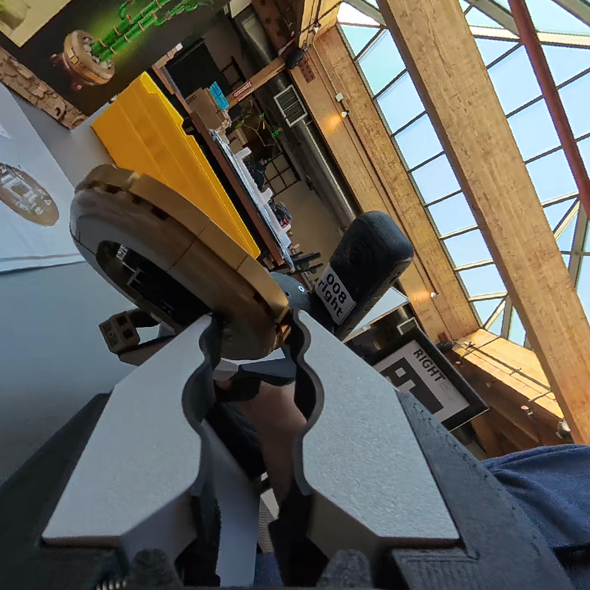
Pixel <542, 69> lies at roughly 175.2 in from the camera.
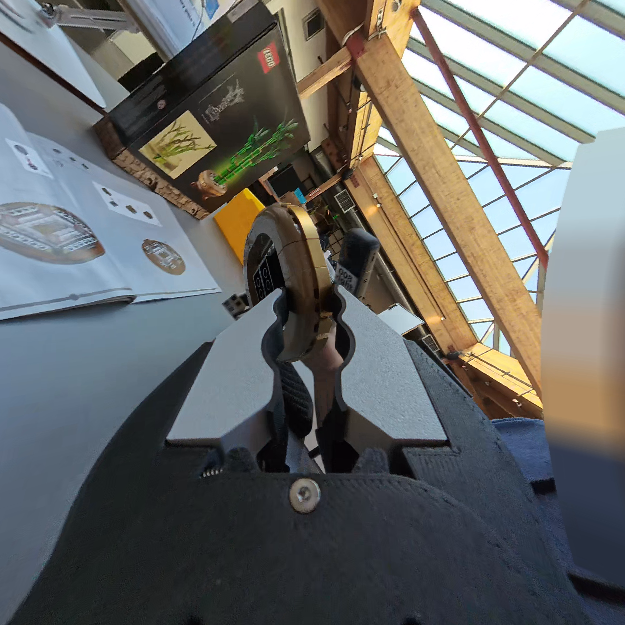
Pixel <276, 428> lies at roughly 3.0 in from the camera.
